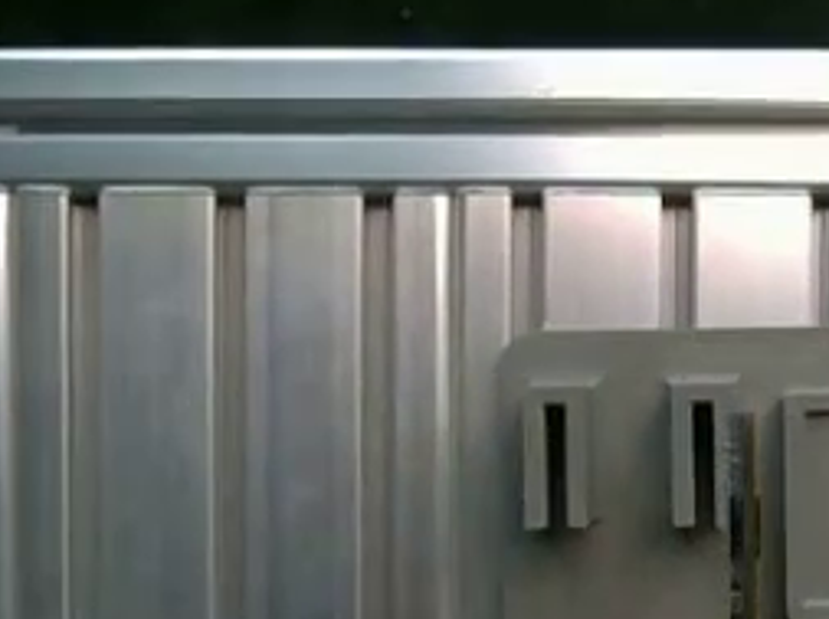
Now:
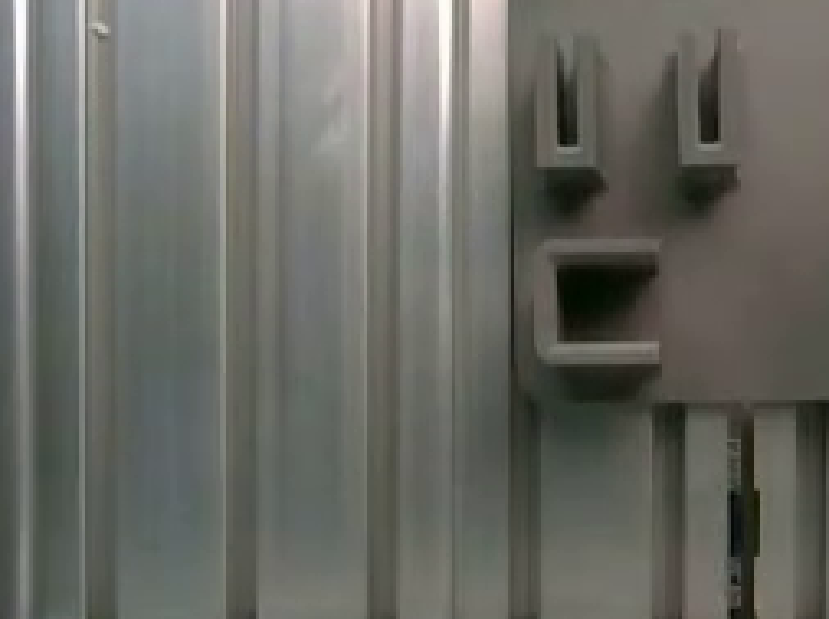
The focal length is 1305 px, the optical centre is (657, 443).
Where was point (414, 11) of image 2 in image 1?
out of view
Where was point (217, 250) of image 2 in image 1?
out of view
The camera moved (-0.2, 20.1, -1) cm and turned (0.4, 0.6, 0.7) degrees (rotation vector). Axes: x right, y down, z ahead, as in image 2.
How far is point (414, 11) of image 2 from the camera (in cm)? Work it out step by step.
Same point in image 1: out of view, so can't triangulate
Depth by eye: about 35.4 cm
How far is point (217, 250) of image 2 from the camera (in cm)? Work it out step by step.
Same point in image 1: out of view, so can't triangulate
Depth by eye: about 35.7 cm
